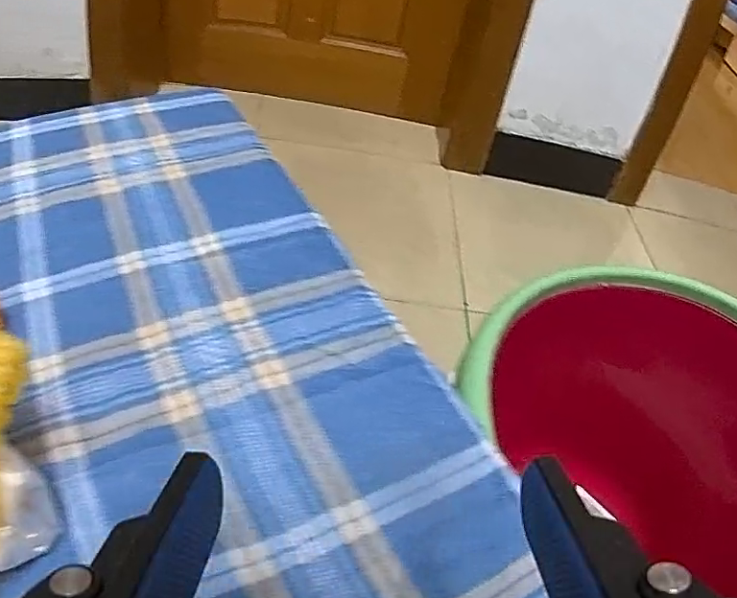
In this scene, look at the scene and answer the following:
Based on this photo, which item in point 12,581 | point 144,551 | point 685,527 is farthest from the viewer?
point 685,527

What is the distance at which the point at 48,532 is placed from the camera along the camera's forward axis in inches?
6.21

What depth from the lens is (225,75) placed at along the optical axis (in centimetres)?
148.2

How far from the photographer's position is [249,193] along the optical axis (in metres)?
0.310

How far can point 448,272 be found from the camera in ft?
3.743

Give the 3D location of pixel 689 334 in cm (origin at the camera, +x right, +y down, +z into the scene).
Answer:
(21.3, 2.3, 35.1)

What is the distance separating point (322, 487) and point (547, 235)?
3.896ft

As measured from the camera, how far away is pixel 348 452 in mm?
208

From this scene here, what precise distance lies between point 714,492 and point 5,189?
506mm

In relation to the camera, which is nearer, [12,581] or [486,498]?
[12,581]

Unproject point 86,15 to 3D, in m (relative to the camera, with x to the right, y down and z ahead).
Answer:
(-0.642, -0.648, 1.122)

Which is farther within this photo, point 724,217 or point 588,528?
point 724,217

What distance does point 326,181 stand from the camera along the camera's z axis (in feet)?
4.216

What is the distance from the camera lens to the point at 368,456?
20.8 cm

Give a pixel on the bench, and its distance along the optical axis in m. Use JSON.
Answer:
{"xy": [213, 293], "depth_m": 0.252}

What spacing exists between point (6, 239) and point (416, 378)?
0.211 metres

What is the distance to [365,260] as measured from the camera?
1.127m
